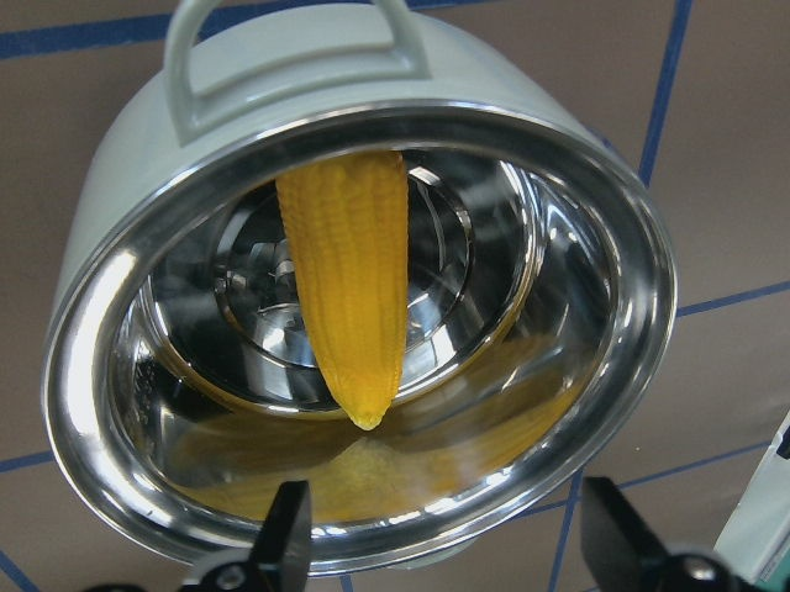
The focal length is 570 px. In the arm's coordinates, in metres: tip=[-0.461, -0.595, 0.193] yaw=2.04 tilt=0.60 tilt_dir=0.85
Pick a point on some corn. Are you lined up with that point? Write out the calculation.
Corn: pixel (343, 204)
Going straight down, the gripper lands at: (366, 295)
Error right in the image: about -0.007 m
Error up in the image: about 0.044 m
Image right, in the arm's axes = (cos(yaw), sin(yaw)) = (cos(2.04), sin(2.04)) = (-0.452, 0.892)
Image up, in the arm's axes = (-sin(yaw), cos(yaw)) = (-0.892, -0.452)
Move = error right * image right + error up * image up = -0.007 * (-0.452, 0.892) + 0.044 * (-0.892, -0.452) = (-0.036, -0.026) m
New position = tip + move = (-0.461, -0.595) + (-0.036, -0.026) = (-0.497, -0.621) m
Distance to move = sqrt((-0.036)^2 + (-0.026)^2) = 0.044 m
Lined up (within 0.02 m)? 0.044 >= 0.02, so no
